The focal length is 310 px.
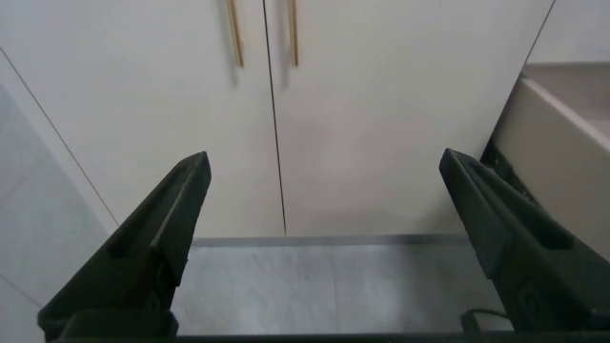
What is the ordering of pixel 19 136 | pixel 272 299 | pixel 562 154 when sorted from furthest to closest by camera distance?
pixel 272 299 > pixel 19 136 > pixel 562 154

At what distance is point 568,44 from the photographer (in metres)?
0.487

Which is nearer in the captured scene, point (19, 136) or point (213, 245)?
point (19, 136)

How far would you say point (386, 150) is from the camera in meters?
0.610

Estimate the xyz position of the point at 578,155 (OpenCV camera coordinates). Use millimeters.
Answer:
(363, -25, 410)

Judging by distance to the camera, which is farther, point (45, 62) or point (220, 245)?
point (220, 245)

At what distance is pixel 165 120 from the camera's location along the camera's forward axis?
0.554m

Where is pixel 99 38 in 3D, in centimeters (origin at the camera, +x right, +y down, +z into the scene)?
(-30.2, -20.2, 46.2)

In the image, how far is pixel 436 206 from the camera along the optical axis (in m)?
0.721

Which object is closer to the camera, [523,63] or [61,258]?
[523,63]

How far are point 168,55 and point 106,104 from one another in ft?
0.497

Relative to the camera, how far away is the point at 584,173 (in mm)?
403

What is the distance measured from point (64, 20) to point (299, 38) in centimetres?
33.7

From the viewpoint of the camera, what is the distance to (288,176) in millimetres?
647

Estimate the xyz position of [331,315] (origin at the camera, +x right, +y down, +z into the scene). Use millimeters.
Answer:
(64, 323, 714)

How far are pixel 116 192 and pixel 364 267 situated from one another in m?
0.590

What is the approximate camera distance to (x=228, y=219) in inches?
28.74

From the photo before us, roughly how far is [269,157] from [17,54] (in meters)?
0.421

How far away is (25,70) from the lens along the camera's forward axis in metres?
0.494

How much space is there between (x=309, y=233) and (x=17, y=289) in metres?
0.550

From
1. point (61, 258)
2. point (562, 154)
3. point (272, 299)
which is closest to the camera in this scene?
point (562, 154)

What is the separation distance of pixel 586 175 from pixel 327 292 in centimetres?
54.4

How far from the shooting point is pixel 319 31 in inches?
18.27
